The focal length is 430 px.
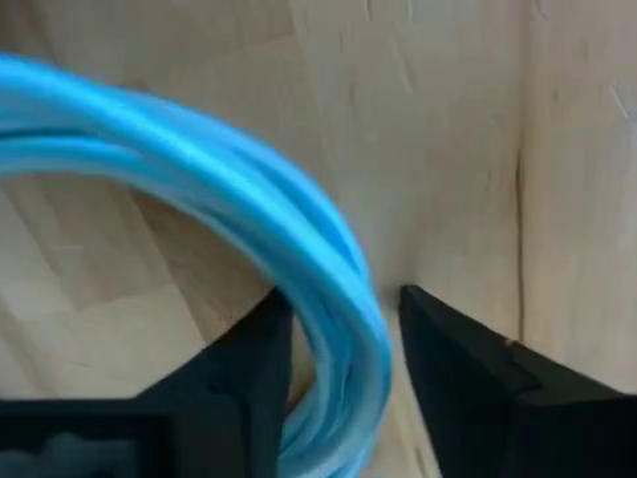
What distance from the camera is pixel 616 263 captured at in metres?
0.099

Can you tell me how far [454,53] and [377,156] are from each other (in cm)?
2.3

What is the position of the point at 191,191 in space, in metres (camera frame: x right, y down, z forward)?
(-0.023, -0.009, 0.080)

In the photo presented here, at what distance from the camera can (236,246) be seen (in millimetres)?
89

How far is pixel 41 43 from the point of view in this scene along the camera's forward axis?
7.4 cm

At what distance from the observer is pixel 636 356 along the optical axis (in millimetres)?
113

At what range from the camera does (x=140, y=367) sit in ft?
0.360

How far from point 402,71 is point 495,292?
0.184ft

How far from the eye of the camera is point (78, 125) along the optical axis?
0.073 m

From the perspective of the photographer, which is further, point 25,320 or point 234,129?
point 25,320

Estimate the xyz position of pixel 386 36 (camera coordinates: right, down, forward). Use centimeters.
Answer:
(1.2, -3.5, 7.5)

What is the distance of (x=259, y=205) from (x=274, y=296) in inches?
1.02

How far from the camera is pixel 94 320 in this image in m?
0.102

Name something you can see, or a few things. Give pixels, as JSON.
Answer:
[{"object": "blue cable", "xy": [158, 158]}]

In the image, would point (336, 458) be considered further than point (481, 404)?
Yes

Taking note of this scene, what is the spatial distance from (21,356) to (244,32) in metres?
0.095

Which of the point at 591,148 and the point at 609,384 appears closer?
the point at 591,148

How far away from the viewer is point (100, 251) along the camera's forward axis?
93mm
